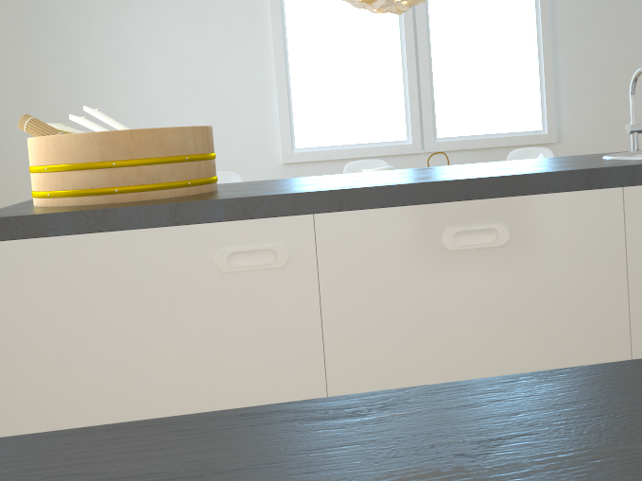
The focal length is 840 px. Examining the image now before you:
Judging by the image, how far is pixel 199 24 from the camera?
17.4 feet

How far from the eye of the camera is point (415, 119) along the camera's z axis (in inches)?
217

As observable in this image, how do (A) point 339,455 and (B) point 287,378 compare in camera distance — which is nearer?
(A) point 339,455

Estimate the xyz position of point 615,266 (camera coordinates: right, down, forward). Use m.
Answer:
(0.57, 0.05, 1.59)

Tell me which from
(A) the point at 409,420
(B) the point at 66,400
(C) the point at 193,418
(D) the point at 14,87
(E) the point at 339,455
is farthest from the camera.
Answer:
(D) the point at 14,87

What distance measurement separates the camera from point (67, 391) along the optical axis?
1.49 meters

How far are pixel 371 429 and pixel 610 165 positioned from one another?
145cm

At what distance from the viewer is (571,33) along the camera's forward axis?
5615 millimetres

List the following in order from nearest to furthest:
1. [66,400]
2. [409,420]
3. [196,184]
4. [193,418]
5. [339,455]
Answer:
[339,455] → [409,420] → [193,418] → [66,400] → [196,184]

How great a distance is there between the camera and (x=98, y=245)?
4.83 ft

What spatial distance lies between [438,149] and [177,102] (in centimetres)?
173

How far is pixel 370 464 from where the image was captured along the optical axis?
0.24 meters

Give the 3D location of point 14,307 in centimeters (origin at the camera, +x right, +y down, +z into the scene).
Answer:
(-52, 11, 147)

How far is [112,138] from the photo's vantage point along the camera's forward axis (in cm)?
159

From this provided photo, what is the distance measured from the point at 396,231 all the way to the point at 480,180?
0.18 m

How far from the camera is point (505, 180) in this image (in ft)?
5.08

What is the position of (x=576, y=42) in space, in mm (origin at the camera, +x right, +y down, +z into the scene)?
(1758, -1366, 5626)

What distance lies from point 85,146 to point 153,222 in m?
0.24

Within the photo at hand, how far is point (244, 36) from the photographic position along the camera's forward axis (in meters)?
5.35

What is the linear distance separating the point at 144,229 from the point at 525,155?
3.77 meters

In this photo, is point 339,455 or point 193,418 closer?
point 339,455

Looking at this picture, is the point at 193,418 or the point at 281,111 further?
the point at 281,111

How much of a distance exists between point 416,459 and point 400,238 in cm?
130
